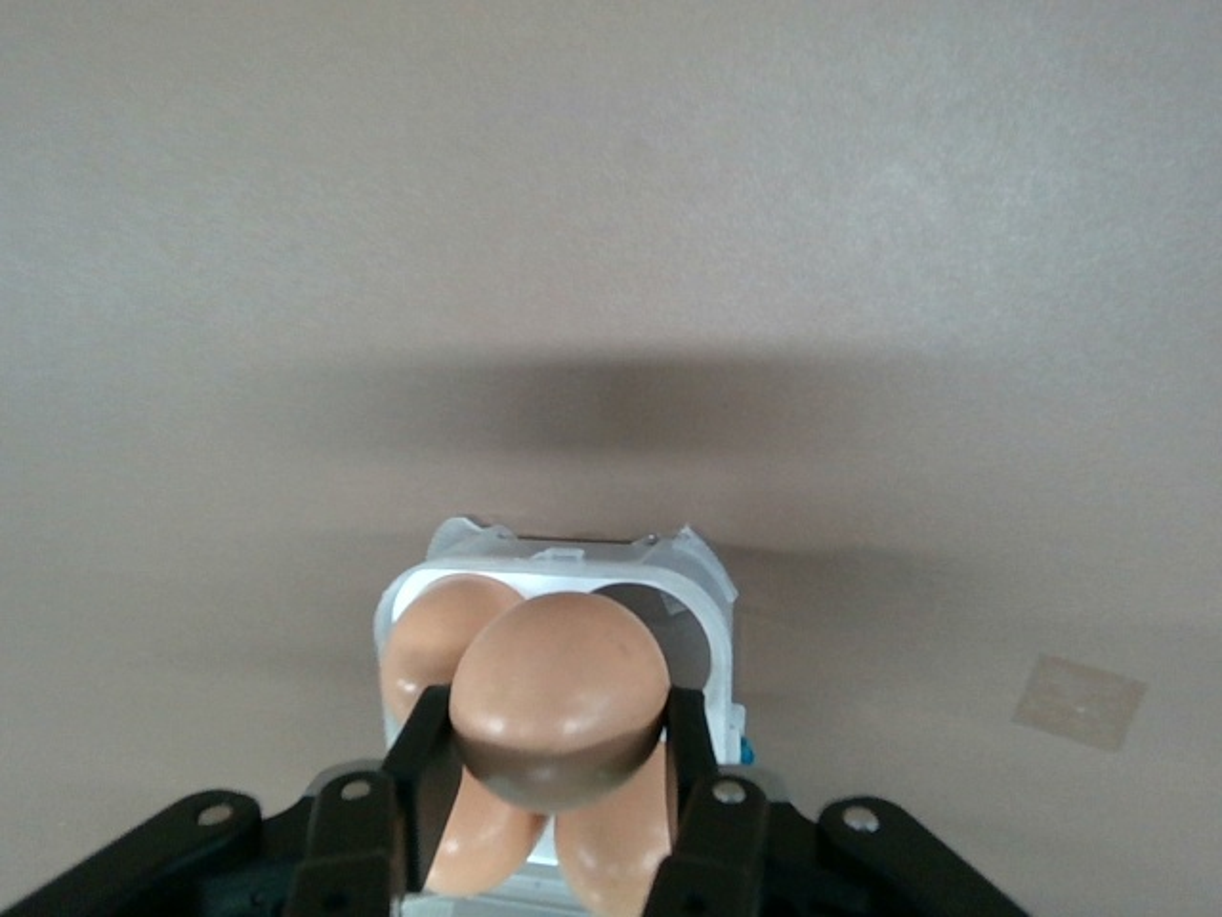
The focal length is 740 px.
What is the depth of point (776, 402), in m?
0.209
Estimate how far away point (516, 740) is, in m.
0.135
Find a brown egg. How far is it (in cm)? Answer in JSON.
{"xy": [558, 698], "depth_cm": 13.7}
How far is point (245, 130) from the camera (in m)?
0.224
